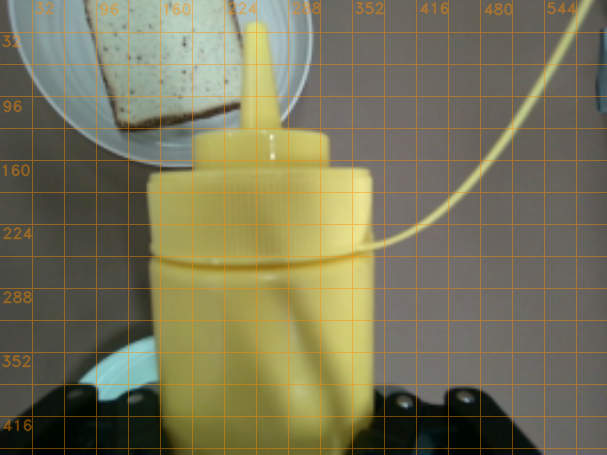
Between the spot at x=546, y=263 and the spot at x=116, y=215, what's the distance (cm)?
41.3 centimeters
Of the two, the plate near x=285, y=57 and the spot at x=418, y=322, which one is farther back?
the spot at x=418, y=322
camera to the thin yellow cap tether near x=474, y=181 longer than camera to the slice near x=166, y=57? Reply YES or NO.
YES
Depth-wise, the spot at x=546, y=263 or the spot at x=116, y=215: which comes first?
the spot at x=116, y=215
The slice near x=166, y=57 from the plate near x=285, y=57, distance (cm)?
8.9 centimeters
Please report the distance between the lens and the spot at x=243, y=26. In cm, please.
28.1 centimeters
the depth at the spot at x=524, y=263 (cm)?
37.4 centimeters
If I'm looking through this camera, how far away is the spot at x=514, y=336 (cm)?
38.0 centimeters
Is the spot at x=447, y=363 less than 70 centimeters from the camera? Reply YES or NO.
YES
